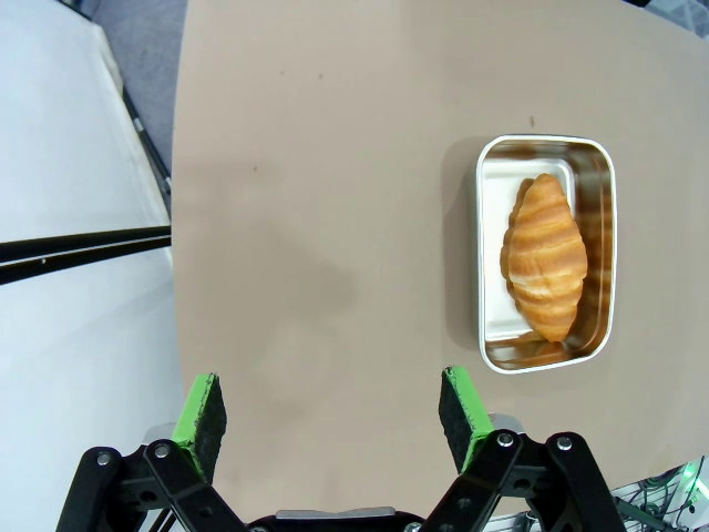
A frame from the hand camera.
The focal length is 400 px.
Q1. what depth is pixel (x=268, y=147) at
Answer in a sentence.
A1. The estimated depth of pixel (x=268, y=147) from the camera is 32.5 centimeters.

Q2. Between pixel (x=61, y=267) and pixel (x=528, y=344), what's the distance? Answer in a sentence.
A2. distance from pixel (x=61, y=267) to pixel (x=528, y=344) is roughly 65.6 centimeters

Q3. Find the distance between pixel (x=268, y=147) and pixel (x=86, y=36). Answer in a sentence.
A3. The distance from pixel (x=268, y=147) to pixel (x=86, y=36) is 129.8 centimeters.

Q4. What's the spatial distance between pixel (x=620, y=119) and pixel (x=530, y=79)? Answer in a sentence.
A4. The straight-line distance between pixel (x=620, y=119) and pixel (x=530, y=79) is 10.8 centimeters.

Q5. Need depth of pixel (x=528, y=344) from the camera. Answer in a sentence.
A5. The image puts pixel (x=528, y=344) at a depth of 34.6 centimeters.

Q6. how far away is pixel (x=178, y=115) from the camera in this shot
Answer in a sentence.
A6. The camera sees pixel (x=178, y=115) at a depth of 31.8 centimeters.

